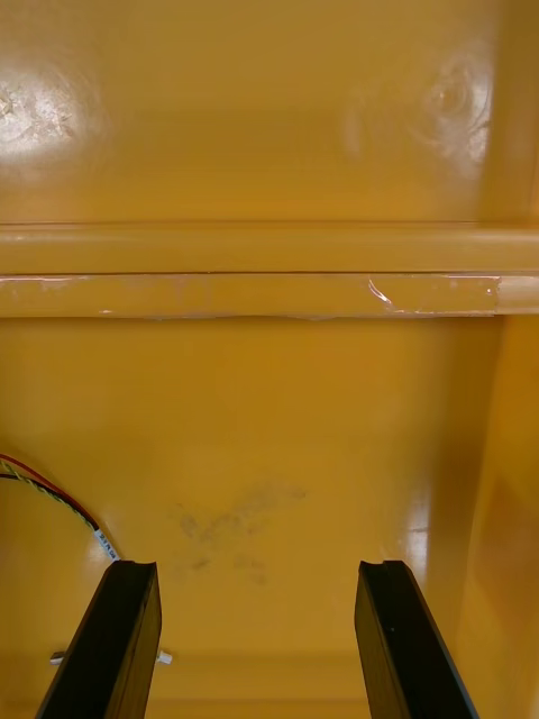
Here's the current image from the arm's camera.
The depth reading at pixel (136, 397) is 24 cm.
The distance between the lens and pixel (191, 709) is 29 cm.
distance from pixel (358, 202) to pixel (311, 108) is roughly 5 cm
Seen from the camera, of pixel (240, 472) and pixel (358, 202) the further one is pixel (240, 472).
